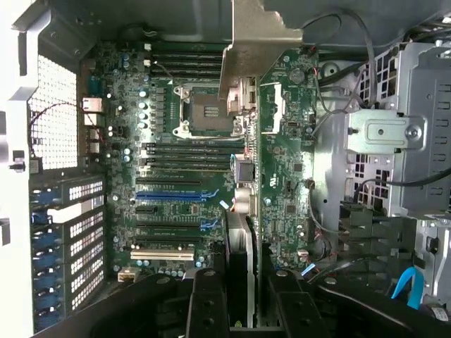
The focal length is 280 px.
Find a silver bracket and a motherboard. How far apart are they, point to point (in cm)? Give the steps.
Silver bracket: pixel (376, 130), depth ≈ 30.5 cm
Motherboard: pixel (187, 161), depth ≈ 37.9 cm
Offset in the image plane ≈ 22.2 cm
Depth offset = 37.9 − 30.5 = 7.4 cm
Straight-line distance = √(offset in the image plane² + depth offset²) = √(22.2² + 7.4²) = 23.4 cm
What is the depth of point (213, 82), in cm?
37.3
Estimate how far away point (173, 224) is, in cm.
38.5
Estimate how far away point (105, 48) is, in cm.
36.8
